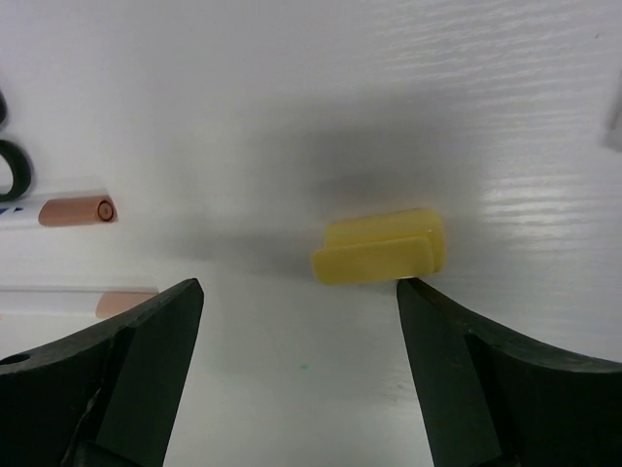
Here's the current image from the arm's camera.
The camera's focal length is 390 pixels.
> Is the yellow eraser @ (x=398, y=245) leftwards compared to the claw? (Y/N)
N
